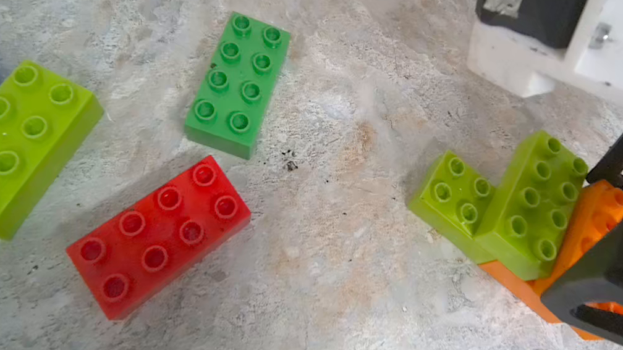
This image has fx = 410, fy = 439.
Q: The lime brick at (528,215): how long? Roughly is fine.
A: 6 cm.
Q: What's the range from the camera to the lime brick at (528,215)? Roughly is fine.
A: 19 cm.
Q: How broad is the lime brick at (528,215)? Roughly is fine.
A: 3 cm.
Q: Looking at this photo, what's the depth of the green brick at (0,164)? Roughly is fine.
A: 16 cm.
